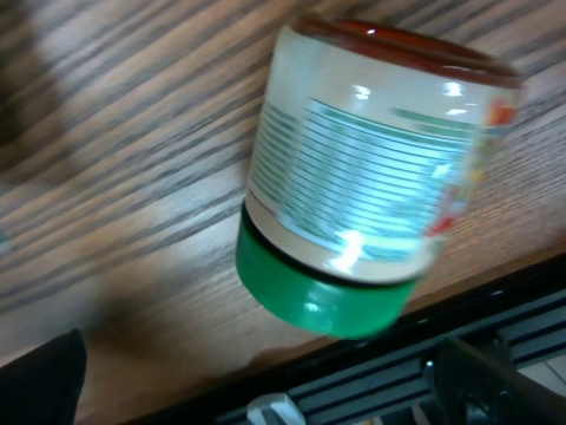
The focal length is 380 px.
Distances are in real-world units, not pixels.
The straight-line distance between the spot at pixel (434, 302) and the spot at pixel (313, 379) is 8.1 centimetres.
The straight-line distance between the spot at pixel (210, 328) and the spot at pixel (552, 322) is 18.1 centimetres.
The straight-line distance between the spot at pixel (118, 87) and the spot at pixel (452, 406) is 14.1 centimetres.
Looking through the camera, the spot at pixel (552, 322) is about 20.7 centimetres away.
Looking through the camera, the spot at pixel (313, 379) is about 22.1 centimetres away.
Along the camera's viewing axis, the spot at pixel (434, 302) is 21.8 centimetres out.
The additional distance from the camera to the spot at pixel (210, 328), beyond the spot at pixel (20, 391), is 14.4 centimetres.
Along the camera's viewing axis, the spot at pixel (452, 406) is 8.9 centimetres out.
